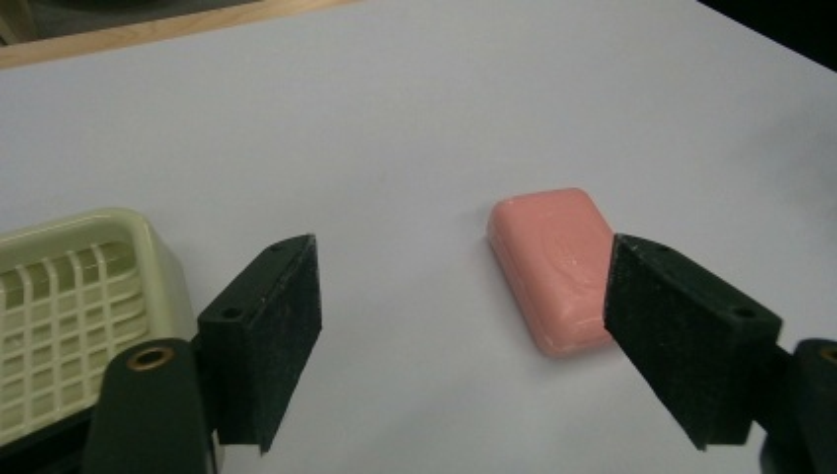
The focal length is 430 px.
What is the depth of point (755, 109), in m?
0.33
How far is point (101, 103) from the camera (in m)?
0.26
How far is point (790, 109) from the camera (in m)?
0.33
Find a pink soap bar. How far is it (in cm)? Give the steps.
Location: (549, 234)
Edge pixels: (532, 194), (599, 344)
Apparent size = √((599 − 532)² + (344 − 194)²) = 164 px
Real size ≈ 7.6 cm
Depth = focal length × real size / apparent size = 430 × 7.6 / 164 = 19.9 cm
